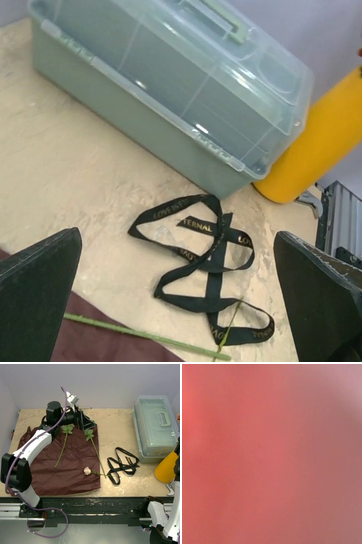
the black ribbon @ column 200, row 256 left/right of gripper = Right
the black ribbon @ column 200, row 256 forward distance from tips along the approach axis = 16.7 centimetres
